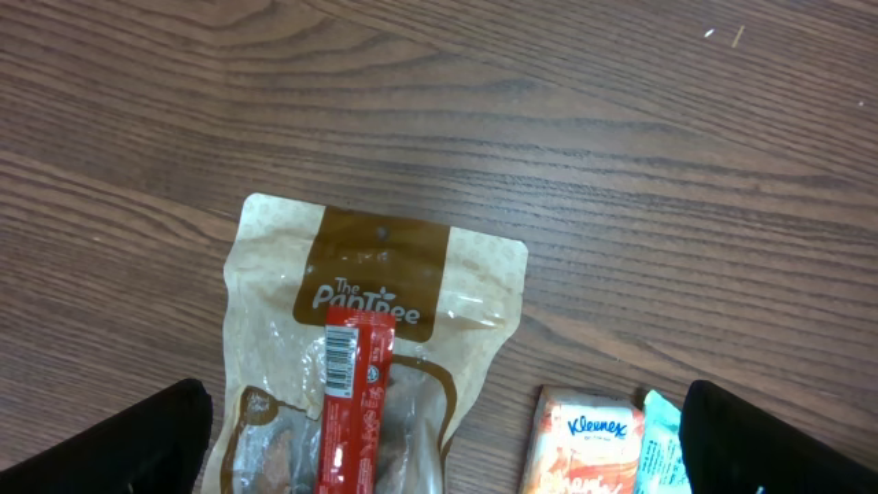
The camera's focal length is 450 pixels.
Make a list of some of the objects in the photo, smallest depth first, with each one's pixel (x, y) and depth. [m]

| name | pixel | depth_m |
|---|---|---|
| red stick packet | [358, 343] | 0.211 |
| orange Kleenex tissue pack | [582, 442] | 0.223 |
| clear plastic pouch | [453, 294] | 0.227 |

